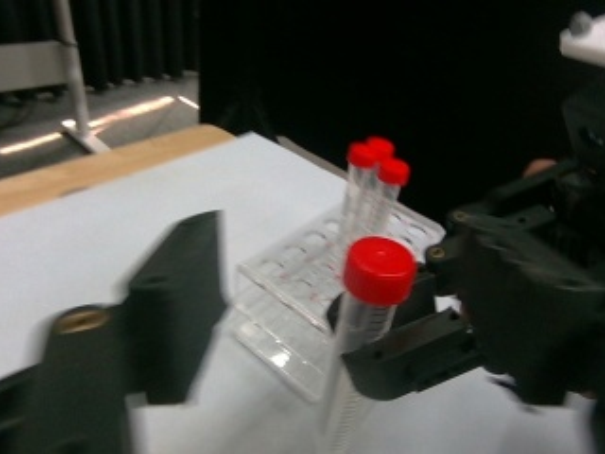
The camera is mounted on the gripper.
[request] In the real world, how wide is the red cap near (380, 267), in inches? Leave out the unit.
[reply] 0.8
